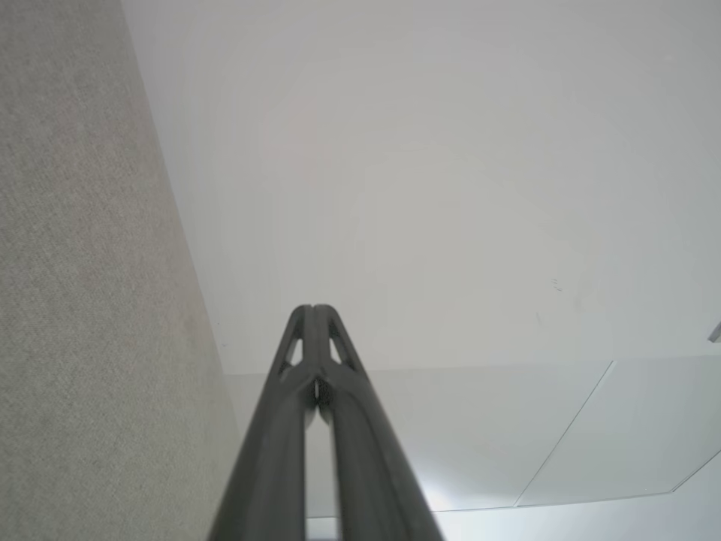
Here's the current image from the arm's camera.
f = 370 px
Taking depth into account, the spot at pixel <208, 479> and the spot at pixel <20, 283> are 36.3 cm apart.
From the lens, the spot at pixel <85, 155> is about 21.1 cm away.
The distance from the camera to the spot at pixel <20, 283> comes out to 15.5 cm.
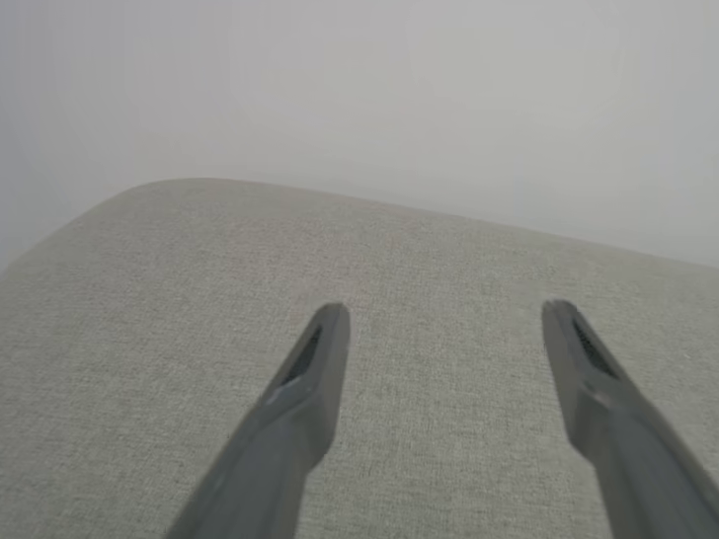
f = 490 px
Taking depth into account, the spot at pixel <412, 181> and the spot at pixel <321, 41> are 19.3 cm apart.
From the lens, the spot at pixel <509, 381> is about 26.9 cm away.
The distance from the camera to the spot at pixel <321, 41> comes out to 54.2 cm.
